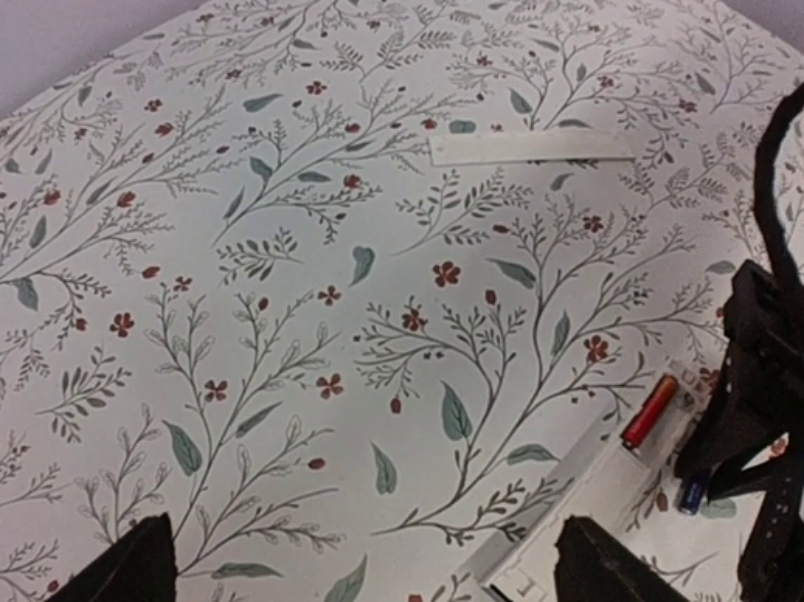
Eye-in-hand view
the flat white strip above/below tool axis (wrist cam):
Up by 21 mm.
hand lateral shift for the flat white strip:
Right by 118 mm.
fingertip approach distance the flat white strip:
299 mm.
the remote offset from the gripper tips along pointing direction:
87 mm.
